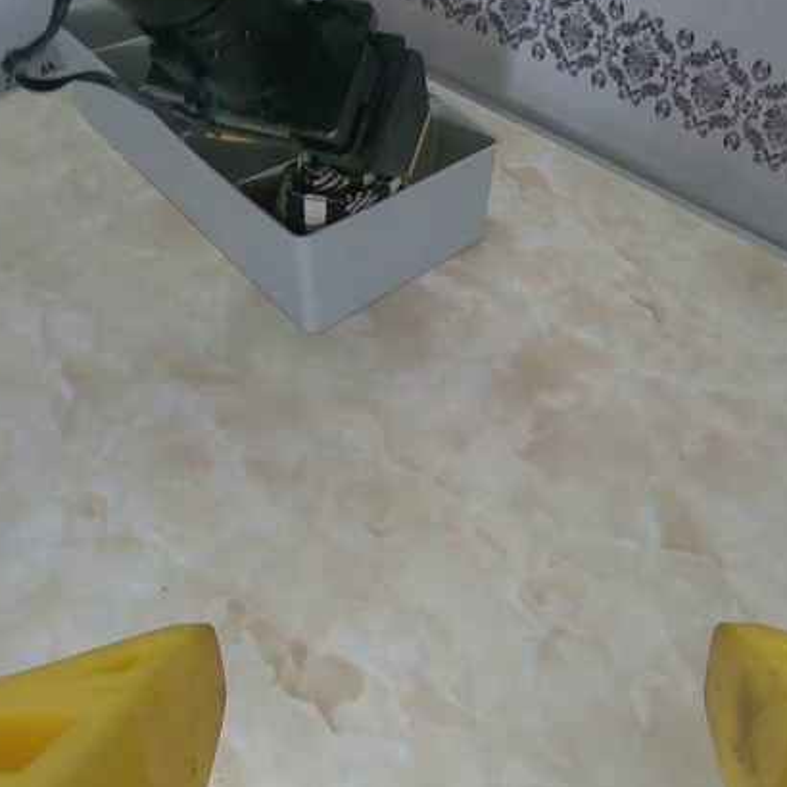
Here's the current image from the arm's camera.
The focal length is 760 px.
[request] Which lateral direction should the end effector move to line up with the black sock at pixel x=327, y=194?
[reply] left
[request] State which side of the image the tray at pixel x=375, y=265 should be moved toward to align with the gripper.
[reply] right
